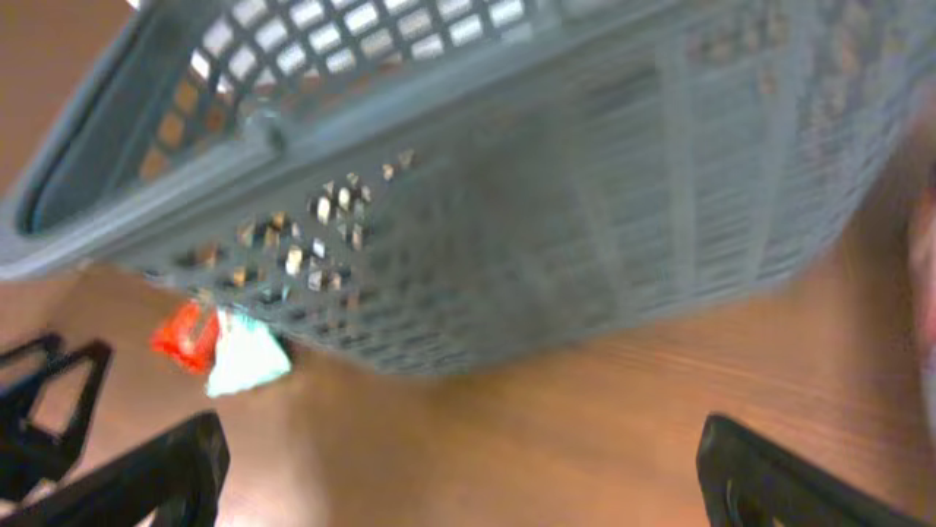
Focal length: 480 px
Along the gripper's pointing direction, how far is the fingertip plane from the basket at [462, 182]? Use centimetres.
11.2 centimetres
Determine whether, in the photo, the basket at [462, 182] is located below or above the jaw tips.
above
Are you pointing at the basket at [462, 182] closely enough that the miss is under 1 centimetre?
nope
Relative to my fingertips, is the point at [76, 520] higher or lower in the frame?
lower
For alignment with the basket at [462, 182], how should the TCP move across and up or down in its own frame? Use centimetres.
0.1 centimetres to the left and 2.2 centimetres up
